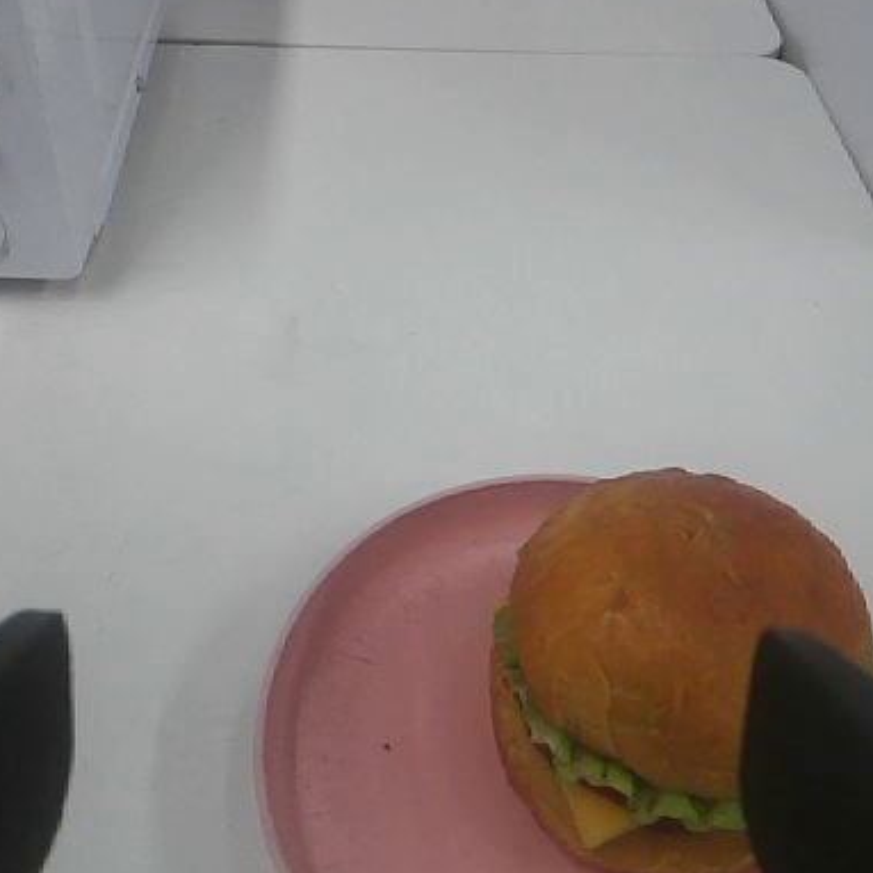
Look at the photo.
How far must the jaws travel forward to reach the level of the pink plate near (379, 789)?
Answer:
196 millimeters from the fingertips.
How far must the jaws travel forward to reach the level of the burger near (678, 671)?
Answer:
152 millimeters from the fingertips.
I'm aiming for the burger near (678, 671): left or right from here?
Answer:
Right!
